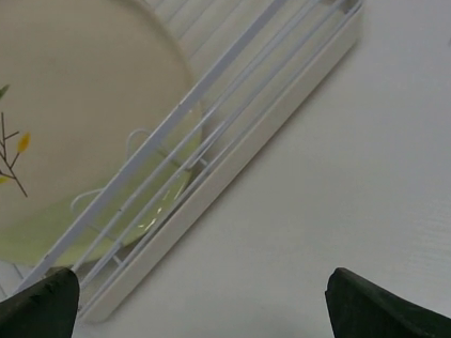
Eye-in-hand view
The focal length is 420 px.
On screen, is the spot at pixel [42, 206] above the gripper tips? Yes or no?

Yes

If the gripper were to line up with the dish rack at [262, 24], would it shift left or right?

right

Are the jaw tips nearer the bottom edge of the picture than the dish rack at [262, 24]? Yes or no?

Yes

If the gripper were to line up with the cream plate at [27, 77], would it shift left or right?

left

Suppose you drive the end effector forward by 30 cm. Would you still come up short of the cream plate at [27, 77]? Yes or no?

No

